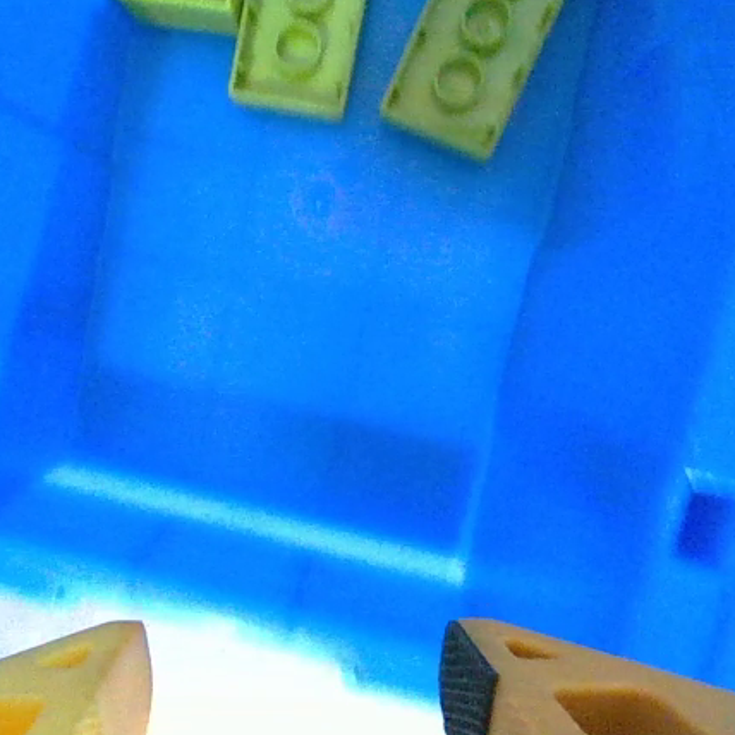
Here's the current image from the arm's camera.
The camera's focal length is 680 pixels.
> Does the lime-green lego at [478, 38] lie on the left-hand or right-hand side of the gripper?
right
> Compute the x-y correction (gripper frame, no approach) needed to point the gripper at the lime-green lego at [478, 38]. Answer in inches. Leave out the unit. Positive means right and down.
(1.9, -3.2)
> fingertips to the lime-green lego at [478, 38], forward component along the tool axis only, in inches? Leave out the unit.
5.3
